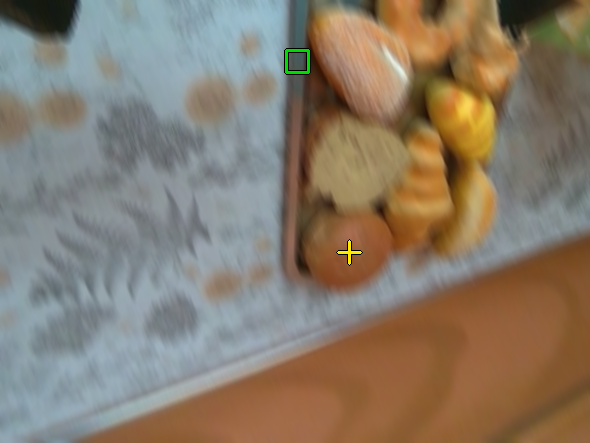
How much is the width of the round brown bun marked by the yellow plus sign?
around 3.7 inches
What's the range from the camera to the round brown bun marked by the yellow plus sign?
around 17.1 inches
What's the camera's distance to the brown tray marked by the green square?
around 14.2 inches
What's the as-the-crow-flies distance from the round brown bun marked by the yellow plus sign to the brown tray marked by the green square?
around 7.5 inches
